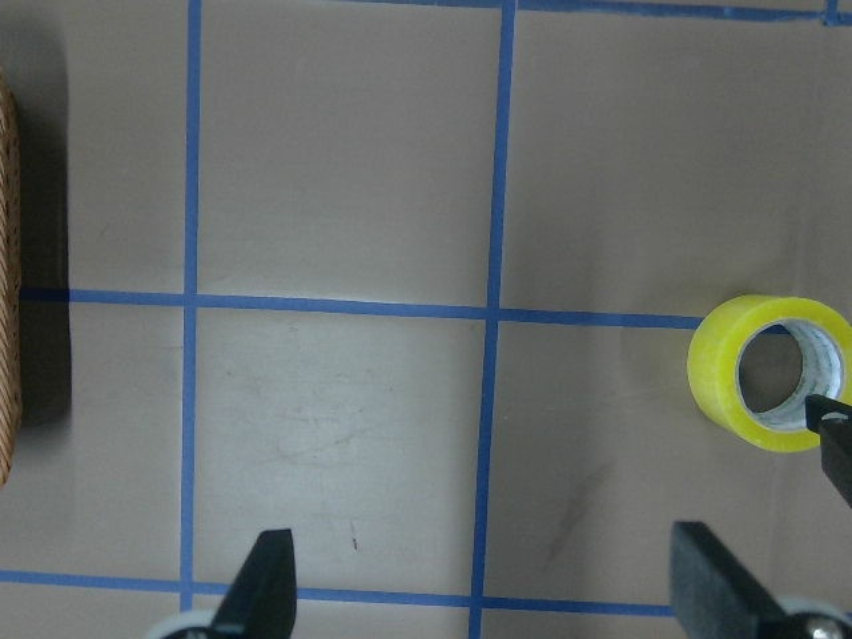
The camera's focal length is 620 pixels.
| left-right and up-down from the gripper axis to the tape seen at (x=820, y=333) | Right 26.8 centimeters, up 1.9 centimeters. |
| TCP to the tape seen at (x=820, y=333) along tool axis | 28.3 centimeters. |
